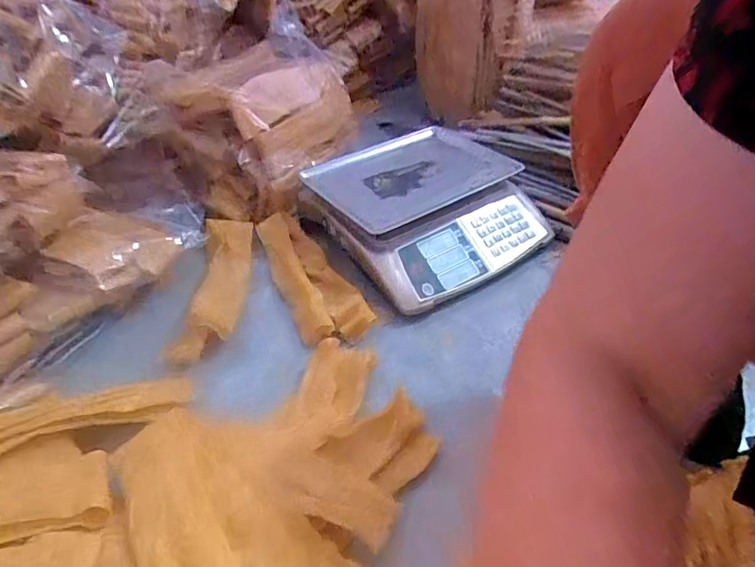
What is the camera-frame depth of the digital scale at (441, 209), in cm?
89.3
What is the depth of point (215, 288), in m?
0.77
